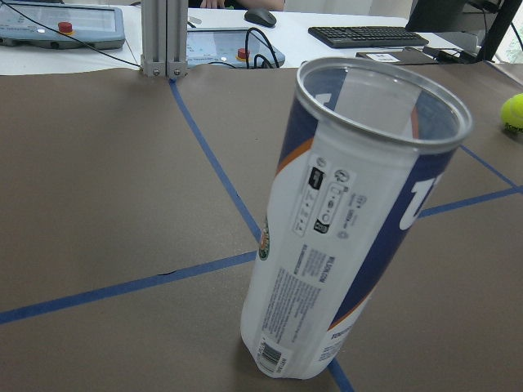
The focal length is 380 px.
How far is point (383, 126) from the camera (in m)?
0.196
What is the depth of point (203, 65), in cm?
65.3
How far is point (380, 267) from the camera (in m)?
0.188
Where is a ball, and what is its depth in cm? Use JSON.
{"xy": [511, 113], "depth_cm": 64.9}
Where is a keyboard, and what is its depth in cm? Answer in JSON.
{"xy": [368, 36], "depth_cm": 126.2}
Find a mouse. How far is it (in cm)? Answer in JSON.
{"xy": [255, 15], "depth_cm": 121.6}
